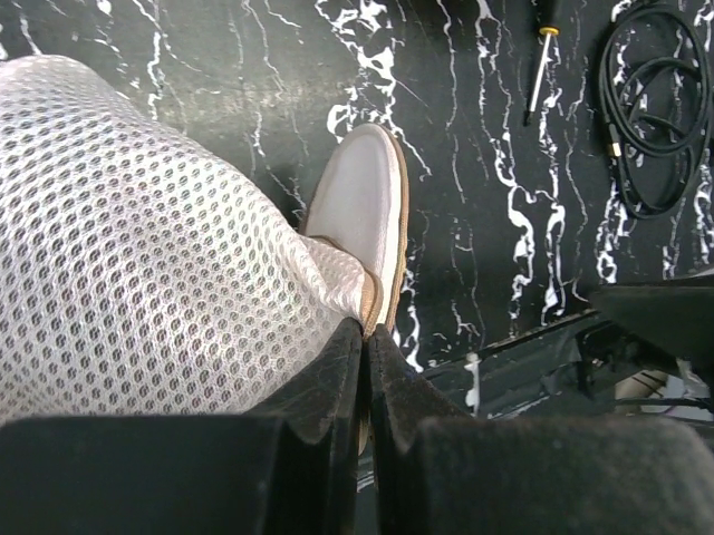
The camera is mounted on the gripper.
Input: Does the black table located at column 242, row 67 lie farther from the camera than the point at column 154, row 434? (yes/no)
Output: yes
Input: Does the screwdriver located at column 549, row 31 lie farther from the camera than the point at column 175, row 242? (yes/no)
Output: yes
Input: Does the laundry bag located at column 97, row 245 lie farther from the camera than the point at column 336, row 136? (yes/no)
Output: no
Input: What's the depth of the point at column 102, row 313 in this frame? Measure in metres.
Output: The camera is 0.142 m from the point at column 102, row 313.
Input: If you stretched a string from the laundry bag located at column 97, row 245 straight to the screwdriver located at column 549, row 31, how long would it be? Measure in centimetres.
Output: It comes to 38.1 cm.
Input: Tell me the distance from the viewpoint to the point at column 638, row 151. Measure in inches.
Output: Roughly 17.2 in from the viewpoint.
